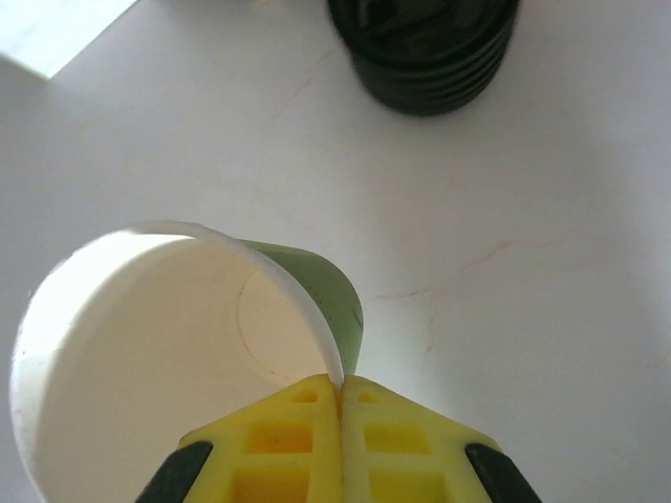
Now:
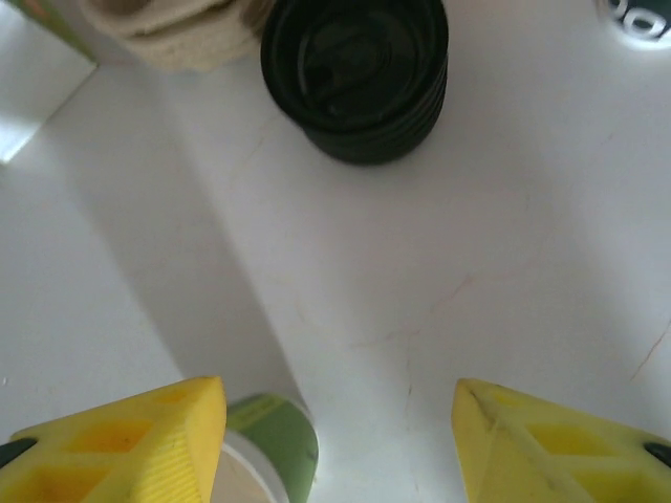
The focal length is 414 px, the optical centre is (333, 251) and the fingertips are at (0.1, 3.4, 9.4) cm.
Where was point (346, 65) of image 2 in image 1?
[411, 1]
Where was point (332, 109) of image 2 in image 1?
[390, 46]
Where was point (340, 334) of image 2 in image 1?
[366, 285]
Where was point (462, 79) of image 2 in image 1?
[530, 36]
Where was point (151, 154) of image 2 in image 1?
[194, 84]
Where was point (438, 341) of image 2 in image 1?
[463, 303]
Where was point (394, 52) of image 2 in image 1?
out of view
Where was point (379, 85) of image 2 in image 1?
[441, 27]
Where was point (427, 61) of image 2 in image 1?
[496, 9]
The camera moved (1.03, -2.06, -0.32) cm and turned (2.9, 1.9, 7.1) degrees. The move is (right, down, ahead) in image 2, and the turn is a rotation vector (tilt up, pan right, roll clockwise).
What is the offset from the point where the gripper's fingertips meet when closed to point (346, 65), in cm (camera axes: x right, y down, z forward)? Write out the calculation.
Same point in image 1: (411, 1)
Lens distortion: small
Without the rotation = (411, 1) rotated by (-2.9, -1.9, -7.1) degrees = (366, 23)
Parallax in y = 23 - 65 = -42 px
Pixels from centre = 23 - 251 = -228 px
Depth = (focal length · move down - pixels from centre · move ahead) / parallax = (414 · (-2.06) - (-228) · (-0.32)) / (-42) = (-852.84 - 72.96) / (-42) = -925.8 / (-42) = 22.0 cm
Right of the camera = (x - centre x) · depth / focal length = (346 - 333) · 22.0 / 414 = 0.7 cm
Down from the camera = (y - centre y) · depth / focal length = (65 - 251) · 22.0 / 414 = -9.9 cm
From the fingertips = (right, down, depth) - fingertips = (0.7, -9.9, 22.0) - (0.1, 3.4, 9.4) = (0.6, -13.3, 12.6) cm
Would the fingertips close on that exact spot? no
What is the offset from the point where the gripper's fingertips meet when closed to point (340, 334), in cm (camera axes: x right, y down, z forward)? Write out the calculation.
Same point in image 1: (366, 285)
Lens distortion: small
Without the rotation = (366, 285) rotated by (-2.9, -1.9, -7.1) degrees = (358, 303)
Parallax in y = 303 - 334 = -31 px
Pixels from centre = 303 - 251 = 52 px
Depth = (focal length · move down - pixels from centre · move ahead) / parallax = (414 · (-2.06) - 52 · (-0.32)) / (-31) = (-852.84 - (-16.64)) / (-31) = -836.2 / (-31) = 27.0 cm
Right of the camera = (x - centre x) · depth / focal length = (340 - 333) · 27.0 / 414 = 0.5 cm
Down from the camera = (y - centre y) · depth / focal length = (334 - 251) · 27.0 / 414 = 5.4 cm
From the fingertips = (right, down, depth) - fingertips = (0.5, 5.4, 27.0) - (0.1, 3.4, 9.4) = (0.4, 2.0, 17.6) cm
Would the fingertips close on that exact spot? no
